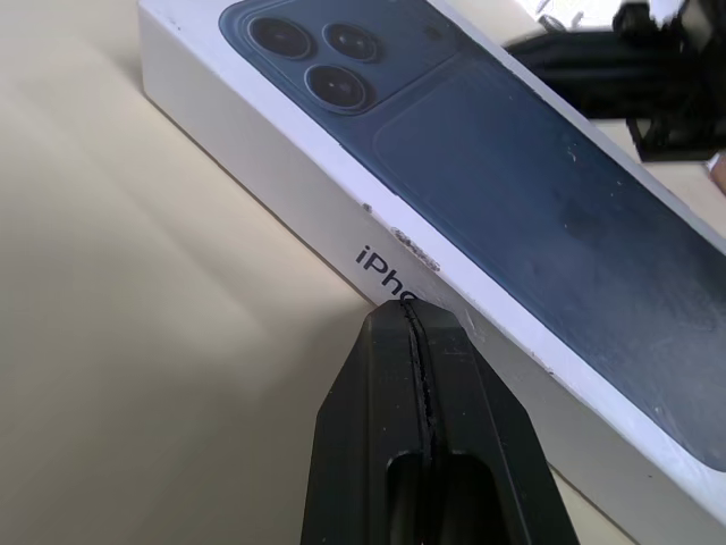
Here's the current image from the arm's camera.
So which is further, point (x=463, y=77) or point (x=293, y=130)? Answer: Point (x=463, y=77)
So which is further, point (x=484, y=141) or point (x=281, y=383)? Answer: Point (x=484, y=141)
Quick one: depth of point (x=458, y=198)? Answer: 0.098 meters
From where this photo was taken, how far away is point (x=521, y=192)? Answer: 0.108 meters
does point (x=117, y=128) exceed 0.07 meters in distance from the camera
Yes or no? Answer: Yes
